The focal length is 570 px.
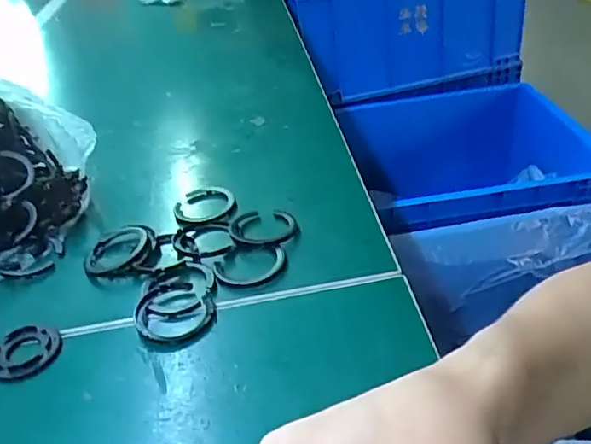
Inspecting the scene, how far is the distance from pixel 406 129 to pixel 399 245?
1.583 ft

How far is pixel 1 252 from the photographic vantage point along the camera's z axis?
0.435 meters

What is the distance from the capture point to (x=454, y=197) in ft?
3.099

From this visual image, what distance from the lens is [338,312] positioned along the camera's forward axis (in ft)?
1.191

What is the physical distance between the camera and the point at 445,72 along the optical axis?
1315 millimetres

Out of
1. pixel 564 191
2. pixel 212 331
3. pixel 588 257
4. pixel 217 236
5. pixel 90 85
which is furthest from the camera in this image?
pixel 90 85

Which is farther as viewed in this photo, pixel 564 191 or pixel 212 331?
pixel 564 191

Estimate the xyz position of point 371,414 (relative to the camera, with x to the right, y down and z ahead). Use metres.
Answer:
(0.027, 0.068, 0.202)

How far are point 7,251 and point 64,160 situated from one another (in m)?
0.106

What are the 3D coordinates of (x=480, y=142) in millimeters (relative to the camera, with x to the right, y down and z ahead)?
(441, -190, 1370)

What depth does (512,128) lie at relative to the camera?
1.356 metres

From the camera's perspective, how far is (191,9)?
0.972 metres

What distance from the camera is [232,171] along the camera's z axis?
1.663ft

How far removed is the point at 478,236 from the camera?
86.6 centimetres

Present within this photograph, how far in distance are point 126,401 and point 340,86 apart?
995 millimetres

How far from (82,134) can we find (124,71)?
83.5 cm

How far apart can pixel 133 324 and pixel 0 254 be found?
14.4 centimetres

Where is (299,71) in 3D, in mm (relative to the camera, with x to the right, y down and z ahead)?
(5, -184, 701)

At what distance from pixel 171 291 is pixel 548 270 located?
2.192 feet

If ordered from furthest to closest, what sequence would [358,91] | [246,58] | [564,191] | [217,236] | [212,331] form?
[358,91], [564,191], [246,58], [217,236], [212,331]

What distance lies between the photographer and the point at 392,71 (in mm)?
1250
